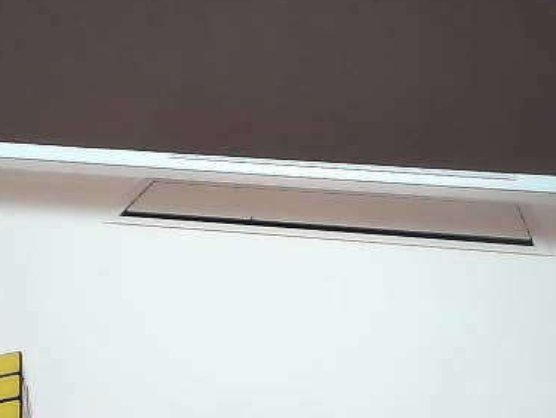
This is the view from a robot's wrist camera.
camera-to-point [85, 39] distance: 69.2 centimeters.
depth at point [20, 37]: 70.3 centimeters.
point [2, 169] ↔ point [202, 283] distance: 34.5 centimeters.
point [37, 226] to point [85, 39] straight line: 20.6 centimeters.
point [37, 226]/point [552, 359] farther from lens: Point [37, 226].
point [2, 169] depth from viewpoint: 73.9 centimeters.
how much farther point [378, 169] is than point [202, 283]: 20.2 centimeters.
